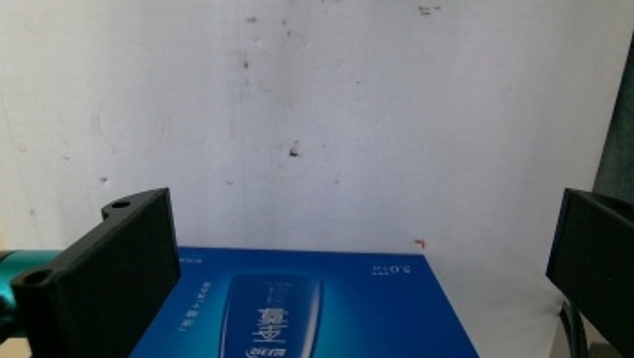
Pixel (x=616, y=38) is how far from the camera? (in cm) It's 29.7cm away.
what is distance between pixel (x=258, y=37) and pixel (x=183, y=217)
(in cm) Close to 15.8cm.
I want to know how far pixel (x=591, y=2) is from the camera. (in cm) 28.9cm or so.
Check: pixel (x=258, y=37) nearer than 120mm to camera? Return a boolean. false
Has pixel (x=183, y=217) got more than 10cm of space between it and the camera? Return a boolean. true
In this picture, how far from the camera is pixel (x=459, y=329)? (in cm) Roughly 24.4cm.
